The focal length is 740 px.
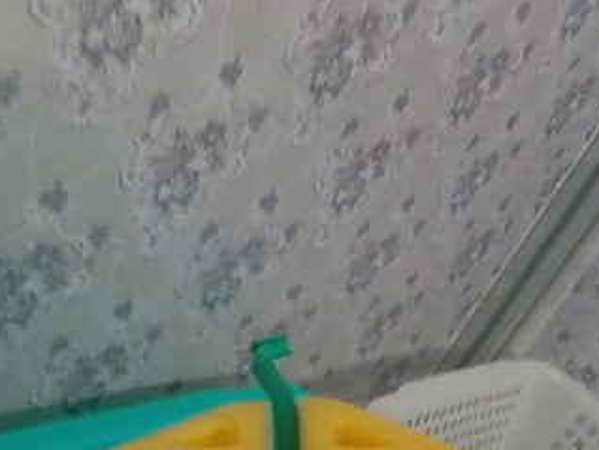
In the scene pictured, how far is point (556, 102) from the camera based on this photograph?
48.2 centimetres

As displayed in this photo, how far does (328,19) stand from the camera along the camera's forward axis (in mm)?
313

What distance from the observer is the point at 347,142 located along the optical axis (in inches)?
14.77

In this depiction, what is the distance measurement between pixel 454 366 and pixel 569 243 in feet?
0.475

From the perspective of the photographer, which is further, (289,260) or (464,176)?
(464,176)

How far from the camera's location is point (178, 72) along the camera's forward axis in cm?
28.3

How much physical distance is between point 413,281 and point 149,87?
0.293 metres

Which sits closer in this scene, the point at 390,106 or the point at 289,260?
the point at 390,106

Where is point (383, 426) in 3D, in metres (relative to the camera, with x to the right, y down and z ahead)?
(0.009, 0.022, 0.084)

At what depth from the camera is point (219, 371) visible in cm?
44.1

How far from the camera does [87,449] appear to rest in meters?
0.336

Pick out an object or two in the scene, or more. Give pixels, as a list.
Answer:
- thin teal-green cable [270,362]

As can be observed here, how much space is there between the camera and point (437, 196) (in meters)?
0.467

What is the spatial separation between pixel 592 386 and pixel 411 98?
0.336m

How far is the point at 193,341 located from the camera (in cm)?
40.5

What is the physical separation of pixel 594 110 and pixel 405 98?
21.0 centimetres

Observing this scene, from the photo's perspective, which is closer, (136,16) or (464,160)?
(136,16)

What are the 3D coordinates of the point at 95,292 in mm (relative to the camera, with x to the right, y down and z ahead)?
(-92, 30, 334)
